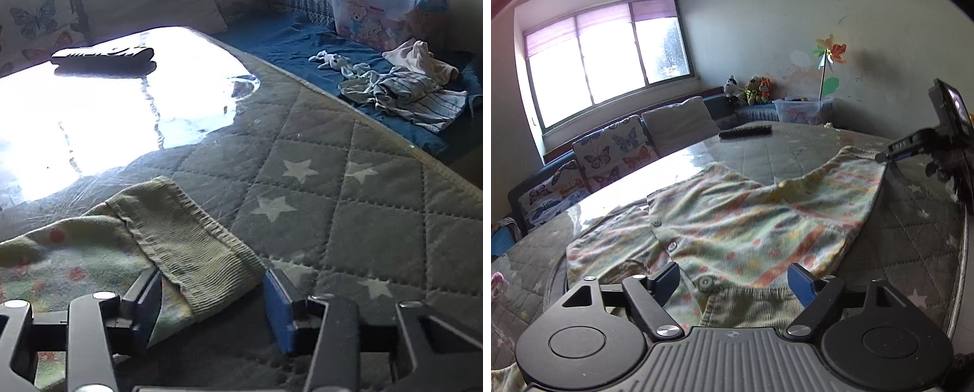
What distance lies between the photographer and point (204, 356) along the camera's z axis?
6.04 inches

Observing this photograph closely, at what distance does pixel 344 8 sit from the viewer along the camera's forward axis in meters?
1.349

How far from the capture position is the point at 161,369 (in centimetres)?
15.0

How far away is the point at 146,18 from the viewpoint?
163.9 cm

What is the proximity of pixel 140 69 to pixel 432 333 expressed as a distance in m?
0.432

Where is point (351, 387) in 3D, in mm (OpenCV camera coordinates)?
(18, 32, 60)

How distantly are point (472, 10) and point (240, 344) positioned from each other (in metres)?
1.431

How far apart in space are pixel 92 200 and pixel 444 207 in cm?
21.4

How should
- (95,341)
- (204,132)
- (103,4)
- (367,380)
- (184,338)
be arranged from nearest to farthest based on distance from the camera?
1. (95,341)
2. (367,380)
3. (184,338)
4. (204,132)
5. (103,4)

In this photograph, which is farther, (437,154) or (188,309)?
(437,154)

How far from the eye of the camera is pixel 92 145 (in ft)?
0.996

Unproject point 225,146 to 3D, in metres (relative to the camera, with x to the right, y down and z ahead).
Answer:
(-0.011, -0.035, 0.283)

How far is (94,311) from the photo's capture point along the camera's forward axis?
9.3 centimetres

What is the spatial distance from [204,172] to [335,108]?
0.423 ft

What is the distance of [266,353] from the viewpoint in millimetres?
153

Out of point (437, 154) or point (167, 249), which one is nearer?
point (167, 249)

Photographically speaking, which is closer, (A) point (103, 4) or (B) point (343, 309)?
(B) point (343, 309)

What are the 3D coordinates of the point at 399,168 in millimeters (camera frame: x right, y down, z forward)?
(101, -17, 245)

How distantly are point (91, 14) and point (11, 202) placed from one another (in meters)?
1.626

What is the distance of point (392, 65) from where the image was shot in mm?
1179

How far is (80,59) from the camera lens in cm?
48.5

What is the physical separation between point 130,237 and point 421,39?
50.85 inches

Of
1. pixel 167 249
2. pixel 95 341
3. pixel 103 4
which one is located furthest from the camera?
pixel 103 4
